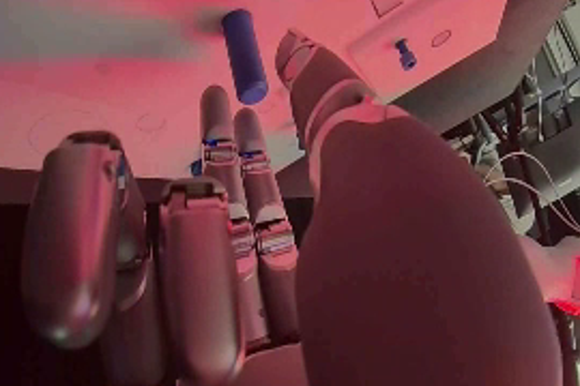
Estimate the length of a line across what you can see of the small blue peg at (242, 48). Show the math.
Real size ≈ 4.1 cm
Edge pixels: (234, 12), (255, 104)
Size in the image = √((255 - 234)² + (104 - 12)²) = 94 px
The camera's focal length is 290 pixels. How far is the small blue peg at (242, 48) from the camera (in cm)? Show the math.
Depth = focal length × real size / size in the image = 290 × 4.1 / 94 = 12.6 cm
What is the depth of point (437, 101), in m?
0.463
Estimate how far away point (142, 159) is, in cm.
23.5
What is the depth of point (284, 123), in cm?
29.4
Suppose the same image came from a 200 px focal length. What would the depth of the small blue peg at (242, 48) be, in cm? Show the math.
Depth = focal length × real size / size in the image = 200 × 4.1 / 94 = 8.7 cm
